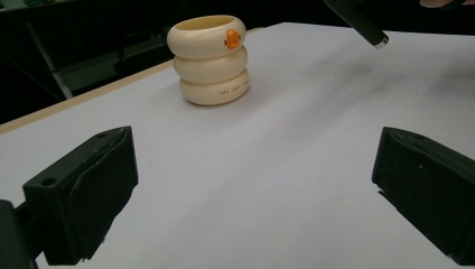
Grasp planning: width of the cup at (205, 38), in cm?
The cup at (205, 38): about 9.7cm.
